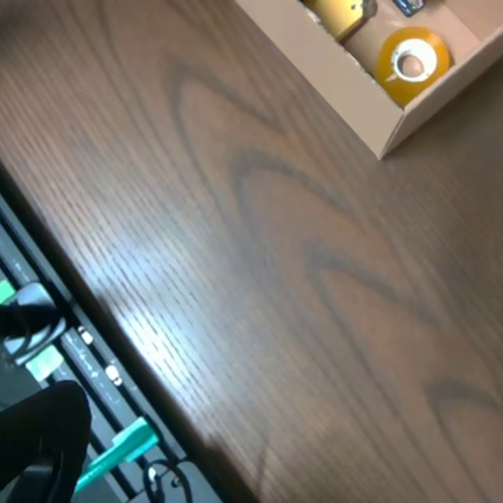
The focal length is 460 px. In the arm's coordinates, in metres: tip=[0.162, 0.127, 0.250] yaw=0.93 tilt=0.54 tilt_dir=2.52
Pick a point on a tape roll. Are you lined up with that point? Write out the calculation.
Tape roll: pixel (417, 60)
Spot straight below the gripper: (304, 330)
Offset right in the picture ≈ 0.088 m
Offset up in the picture ≈ 0.213 m
Picture right, in the arm's axes = (cos(yaw), sin(yaw)) = (cos(0.93), sin(0.93)) = (0.598, 0.802)
Picture up, in the arm's axes = (-sin(yaw), cos(yaw)) = (-0.802, 0.598)
Move = offset right * picture right + offset up * picture up = 0.088 * (0.598, 0.802) + 0.213 * (-0.802, 0.598) = (-0.118, 0.198) m
Goal = tip + move = (0.162, 0.127) + (-0.118, 0.198) = (0.044, 0.325) m
Length of the move = sqrt((-0.118)^2 + 0.198^2) = 0.230 m
Lined up (within 0.02 m)? 0.230 >= 0.02, so no
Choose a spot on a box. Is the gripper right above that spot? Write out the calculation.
Box: pixel (478, 25)
Spot straight below the gripper: (304, 330)
Offset right in the picture ≈ 0.142 m
Offset up in the picture ≈ 0.248 m
Picture right, in the arm's axes = (cos(yaw), sin(yaw)) = (cos(0.93), sin(0.93)) = (0.598, 0.802)
Picture up, in the arm's axes = (-sin(yaw), cos(yaw)) = (-0.802, 0.598)
Move = offset right * picture right + offset up * picture up = 0.142 * (0.598, 0.802) + 0.248 * (-0.802, 0.598) = (-0.114, 0.262) m
Goal = tip + move = (0.162, 0.127) + (-0.114, 0.262) = (0.048, 0.389) m
Length of the move = sqrt((-0.114)^2 + 0.262^2) = 0.286 m
Lined up (within 0.02 m)? 0.286 >= 0.02, so no
